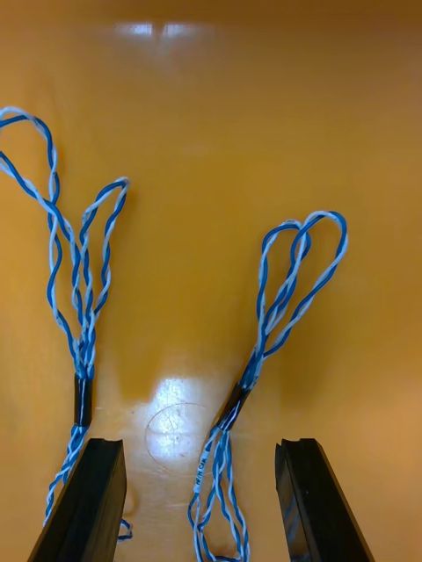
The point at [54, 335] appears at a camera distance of 114 mm.
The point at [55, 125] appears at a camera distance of 96 mm.
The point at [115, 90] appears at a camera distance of 93 mm.
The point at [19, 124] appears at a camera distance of 96 mm.
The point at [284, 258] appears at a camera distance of 104 mm.
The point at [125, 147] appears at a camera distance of 97 mm.
